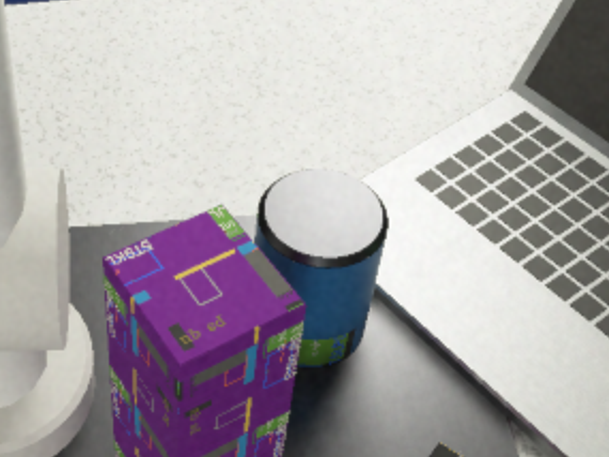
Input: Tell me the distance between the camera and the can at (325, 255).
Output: 63.6 cm
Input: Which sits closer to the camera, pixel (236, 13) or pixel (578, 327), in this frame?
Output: pixel (578, 327)
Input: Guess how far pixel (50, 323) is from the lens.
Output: 55.6 cm
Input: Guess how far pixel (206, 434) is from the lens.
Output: 51.6 cm
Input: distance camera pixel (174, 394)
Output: 48.0 cm
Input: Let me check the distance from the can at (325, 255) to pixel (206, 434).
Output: 15.4 cm
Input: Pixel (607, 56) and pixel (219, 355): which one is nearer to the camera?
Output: pixel (219, 355)
